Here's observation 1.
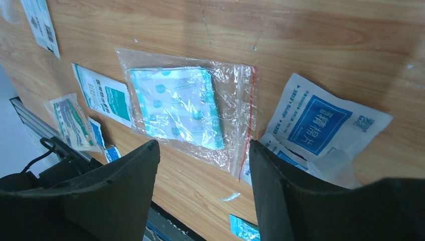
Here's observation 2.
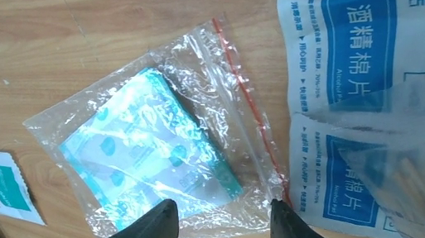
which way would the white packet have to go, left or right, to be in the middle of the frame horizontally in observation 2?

Left.

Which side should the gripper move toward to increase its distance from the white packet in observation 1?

Right.

